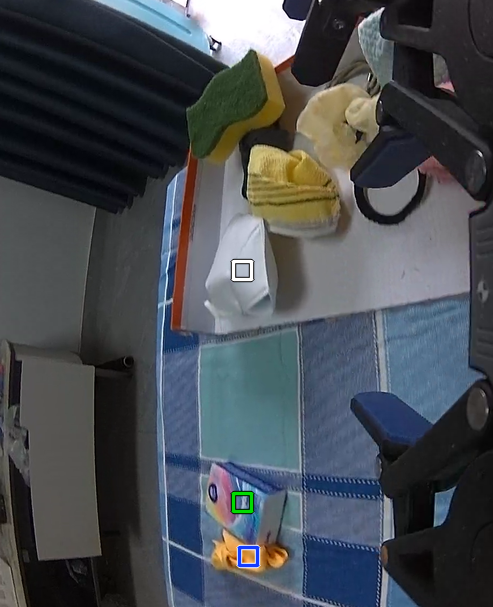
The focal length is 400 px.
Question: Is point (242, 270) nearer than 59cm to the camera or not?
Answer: yes

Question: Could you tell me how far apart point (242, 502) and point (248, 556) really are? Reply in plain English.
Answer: roughly 4.8cm

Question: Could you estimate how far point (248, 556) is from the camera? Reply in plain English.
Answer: It's 27.5cm away.

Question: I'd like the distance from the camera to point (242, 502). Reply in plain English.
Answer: 28.8cm or so.

